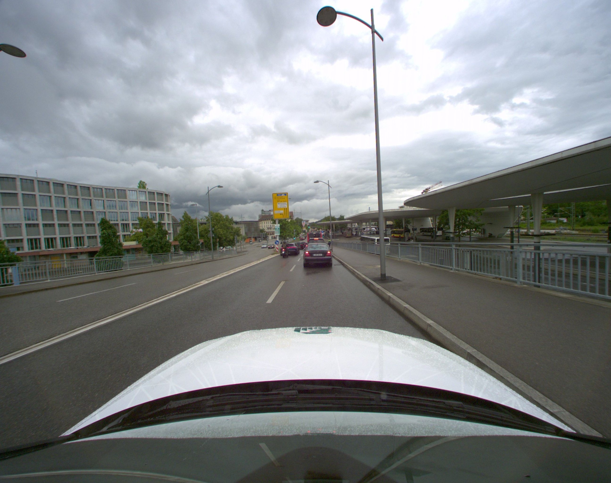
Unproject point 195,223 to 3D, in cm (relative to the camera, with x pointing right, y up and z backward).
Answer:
(-3131, 439, -6237)

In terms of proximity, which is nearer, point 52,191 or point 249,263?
point 249,263

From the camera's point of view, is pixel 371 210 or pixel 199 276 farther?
pixel 371 210

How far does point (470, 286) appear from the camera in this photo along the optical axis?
562 cm

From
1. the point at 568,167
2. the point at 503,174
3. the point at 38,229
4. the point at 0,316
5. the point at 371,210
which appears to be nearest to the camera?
the point at 0,316

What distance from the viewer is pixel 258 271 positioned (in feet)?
38.9

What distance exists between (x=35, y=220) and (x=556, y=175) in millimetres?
93142

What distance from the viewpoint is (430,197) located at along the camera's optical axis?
19917 mm

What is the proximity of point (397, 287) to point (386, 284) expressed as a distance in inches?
20.1

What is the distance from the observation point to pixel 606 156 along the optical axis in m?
8.27

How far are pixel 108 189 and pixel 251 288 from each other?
297 feet

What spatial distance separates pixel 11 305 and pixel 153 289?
3421mm

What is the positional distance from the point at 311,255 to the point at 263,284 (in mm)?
4961

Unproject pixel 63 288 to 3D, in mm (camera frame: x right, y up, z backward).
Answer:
(-10576, -2034, -9807)

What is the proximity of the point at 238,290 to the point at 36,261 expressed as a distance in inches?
458

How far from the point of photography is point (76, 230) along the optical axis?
64.7m

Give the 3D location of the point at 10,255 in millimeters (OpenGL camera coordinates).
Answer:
(-13713, -702, -10479)

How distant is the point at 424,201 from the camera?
73.2 ft

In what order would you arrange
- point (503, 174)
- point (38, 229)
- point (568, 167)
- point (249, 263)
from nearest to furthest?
point (568, 167) < point (503, 174) < point (249, 263) < point (38, 229)

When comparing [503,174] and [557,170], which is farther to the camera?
[503,174]

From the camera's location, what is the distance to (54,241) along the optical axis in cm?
6056

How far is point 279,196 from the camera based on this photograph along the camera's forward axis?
3298cm

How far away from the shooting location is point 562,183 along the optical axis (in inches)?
456
